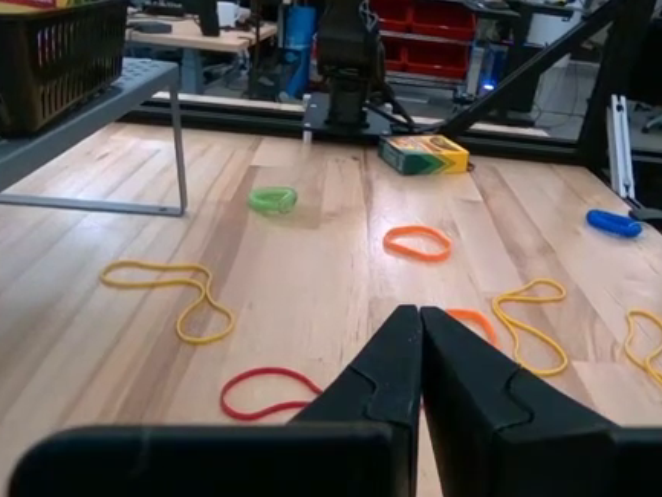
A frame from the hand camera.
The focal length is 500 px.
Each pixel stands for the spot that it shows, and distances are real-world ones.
1. So how far is the spot at pixel (81, 9) from the spot at pixel (45, 344)?
7.7 in
2. Estimate the real-world distance between the spot at pixel (587, 120) and the spot at pixel (242, 118).
19.5 in
3. Determine whether the spot at pixel (587, 120) or the spot at pixel (482, 220) is closer to the camera.
the spot at pixel (482, 220)
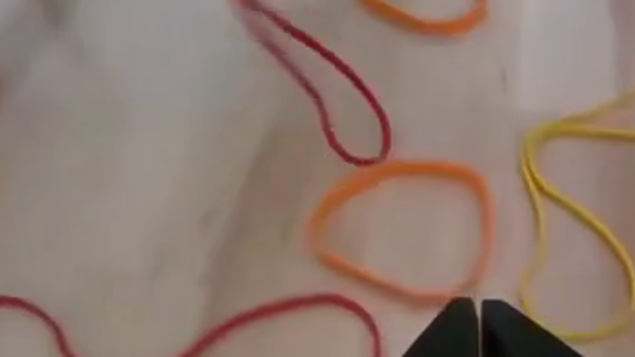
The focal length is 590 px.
4. So how far is the spot at pixel (550, 235) from the spot at pixel (266, 230)?
3.8 in
5. Estimate the real-world distance between the spot at pixel (510, 8) and the spot at pixel (561, 13).
0.9 in
6. Determine whether the spot at pixel (561, 13) or the spot at pixel (550, 235) is closer to the camera.
the spot at pixel (550, 235)
